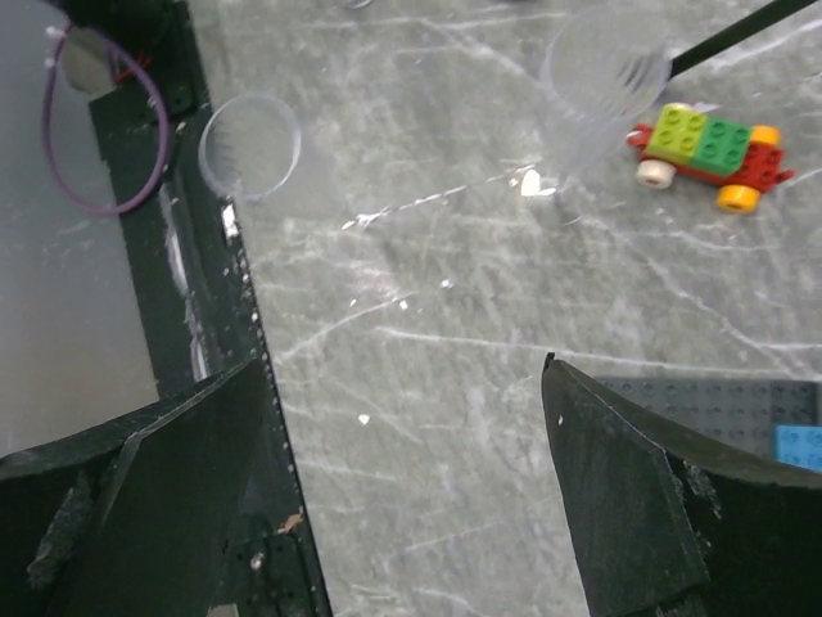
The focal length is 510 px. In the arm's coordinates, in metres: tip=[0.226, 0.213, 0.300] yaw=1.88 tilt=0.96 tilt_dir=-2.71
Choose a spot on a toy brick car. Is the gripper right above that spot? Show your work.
Toy brick car: pixel (735, 157)
Spot straight below the gripper: (475, 351)
Offset right in the picture ≈ 0.191 m
Offset up in the picture ≈ 0.141 m
Picture right, in the arm's axes = (cos(yaw), sin(yaw)) = (cos(1.88), sin(1.88)) = (-0.304, 0.953)
Picture up, in the arm's axes = (-sin(yaw), cos(yaw)) = (-0.953, -0.304)
Move = offset right · picture right + offset up · picture up = 0.191 · (-0.304, 0.953) + 0.141 · (-0.953, -0.304) = (-0.192, 0.139) m
New position = tip + move = (0.226, 0.213) + (-0.192, 0.139) = (0.034, 0.352) m
Distance to move = √((-0.192)² + 0.139²) = 0.237 m
Lined up (within 0.02 m)? 0.237 ≥ 0.02, so no
